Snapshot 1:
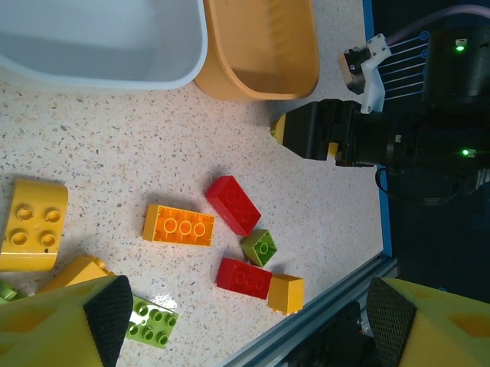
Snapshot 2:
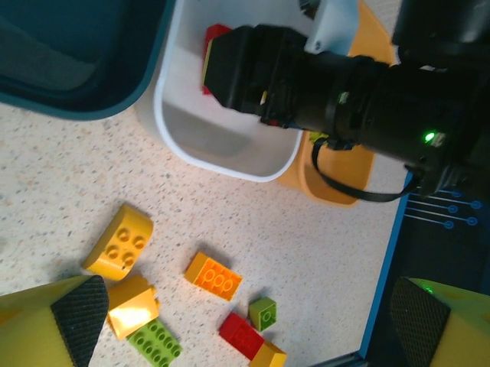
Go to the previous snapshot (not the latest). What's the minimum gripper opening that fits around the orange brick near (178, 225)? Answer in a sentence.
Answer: I'd put it at 0.030 meters.
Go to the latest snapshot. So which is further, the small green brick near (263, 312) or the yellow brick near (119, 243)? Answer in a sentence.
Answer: The small green brick sits farther back.
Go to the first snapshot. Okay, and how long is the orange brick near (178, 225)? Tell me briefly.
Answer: Looks like 0.066 meters.
